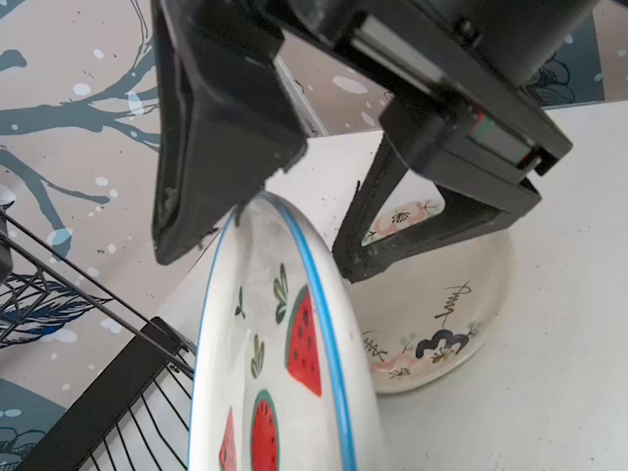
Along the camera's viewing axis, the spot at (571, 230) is 315 millimeters out.
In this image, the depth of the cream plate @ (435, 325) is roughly 324 millimeters.
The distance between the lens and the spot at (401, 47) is 76 millimeters.
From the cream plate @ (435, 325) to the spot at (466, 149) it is 246 millimeters.
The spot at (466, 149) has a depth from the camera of 102 millimeters.
